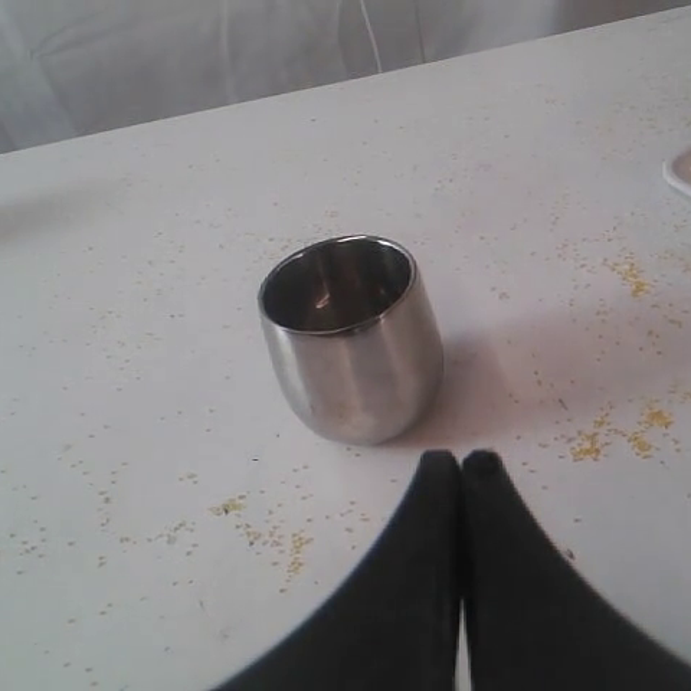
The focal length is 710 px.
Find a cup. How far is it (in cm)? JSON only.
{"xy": [351, 346], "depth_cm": 27.1}
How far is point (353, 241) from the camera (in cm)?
31.4
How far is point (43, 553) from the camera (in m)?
0.300
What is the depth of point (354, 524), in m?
0.289
